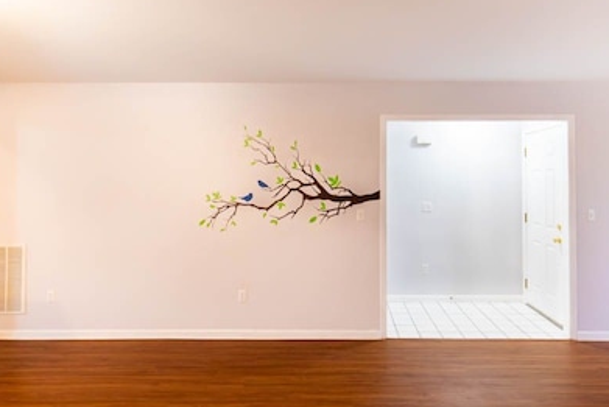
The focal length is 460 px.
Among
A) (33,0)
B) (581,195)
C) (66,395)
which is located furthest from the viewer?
(581,195)

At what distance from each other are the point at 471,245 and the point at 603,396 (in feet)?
9.95

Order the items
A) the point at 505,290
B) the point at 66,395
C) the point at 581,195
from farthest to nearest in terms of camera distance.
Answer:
1. the point at 505,290
2. the point at 581,195
3. the point at 66,395

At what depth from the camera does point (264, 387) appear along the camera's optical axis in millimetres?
3280

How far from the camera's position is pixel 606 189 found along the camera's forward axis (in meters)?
4.15

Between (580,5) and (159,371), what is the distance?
3.76m

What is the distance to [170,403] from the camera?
3060mm

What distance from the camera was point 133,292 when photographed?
4471mm

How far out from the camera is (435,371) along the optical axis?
3506 mm

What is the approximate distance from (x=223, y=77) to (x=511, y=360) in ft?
11.4

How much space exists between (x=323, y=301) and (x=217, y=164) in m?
1.65

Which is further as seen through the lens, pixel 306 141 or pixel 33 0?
pixel 306 141

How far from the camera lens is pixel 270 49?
3381 mm

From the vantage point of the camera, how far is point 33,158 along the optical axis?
454 cm

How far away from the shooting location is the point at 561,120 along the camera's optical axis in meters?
4.23

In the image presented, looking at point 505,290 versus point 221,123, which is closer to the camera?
point 221,123

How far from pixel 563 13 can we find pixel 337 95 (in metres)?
2.13

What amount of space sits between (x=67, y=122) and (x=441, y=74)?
3.50 meters

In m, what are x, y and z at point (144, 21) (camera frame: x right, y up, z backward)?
(-0.96, 1.10, -2.88)

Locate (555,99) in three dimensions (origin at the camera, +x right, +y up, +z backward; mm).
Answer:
(2366, 980, -4223)

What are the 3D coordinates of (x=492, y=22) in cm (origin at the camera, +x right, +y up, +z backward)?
(115, 109, -276)

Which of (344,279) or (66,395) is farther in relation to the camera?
(344,279)

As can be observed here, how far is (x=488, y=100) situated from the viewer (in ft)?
14.0
